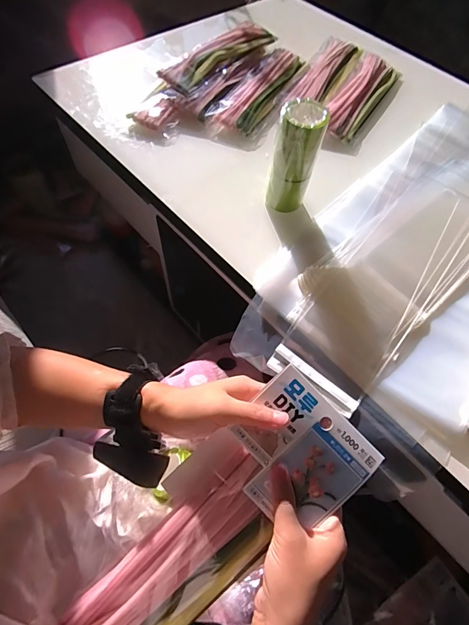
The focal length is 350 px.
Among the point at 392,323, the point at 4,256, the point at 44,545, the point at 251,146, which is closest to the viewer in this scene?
the point at 44,545

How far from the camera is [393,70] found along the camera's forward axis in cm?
80.7

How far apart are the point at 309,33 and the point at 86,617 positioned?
1.411m

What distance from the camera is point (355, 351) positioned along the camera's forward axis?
0.450 meters

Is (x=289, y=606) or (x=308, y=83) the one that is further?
(x=308, y=83)

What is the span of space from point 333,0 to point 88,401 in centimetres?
175.4

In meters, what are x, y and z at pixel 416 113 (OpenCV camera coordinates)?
(0.386, -0.421, 0.740)

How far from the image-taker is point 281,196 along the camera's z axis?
0.539 metres

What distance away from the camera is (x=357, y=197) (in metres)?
0.583

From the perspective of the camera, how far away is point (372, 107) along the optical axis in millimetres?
731

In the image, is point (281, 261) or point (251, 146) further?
point (251, 146)

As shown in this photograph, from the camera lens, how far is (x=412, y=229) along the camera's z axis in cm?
54.4

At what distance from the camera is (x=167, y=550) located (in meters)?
0.296

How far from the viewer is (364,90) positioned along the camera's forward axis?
742mm

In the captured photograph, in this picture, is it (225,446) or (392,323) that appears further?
(392,323)

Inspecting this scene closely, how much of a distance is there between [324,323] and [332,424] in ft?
0.651

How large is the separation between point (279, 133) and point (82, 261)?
2.966 ft

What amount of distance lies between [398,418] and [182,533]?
27.6cm

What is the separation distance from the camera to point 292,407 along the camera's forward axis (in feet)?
0.958

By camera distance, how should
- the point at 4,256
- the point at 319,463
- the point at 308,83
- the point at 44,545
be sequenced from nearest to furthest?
the point at 319,463, the point at 44,545, the point at 308,83, the point at 4,256

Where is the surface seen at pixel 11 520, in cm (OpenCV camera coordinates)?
(-22.7, 21.2, 35.5)

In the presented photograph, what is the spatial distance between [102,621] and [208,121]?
731mm

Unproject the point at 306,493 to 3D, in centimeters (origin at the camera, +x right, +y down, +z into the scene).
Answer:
(6.0, 15.0, 29.0)
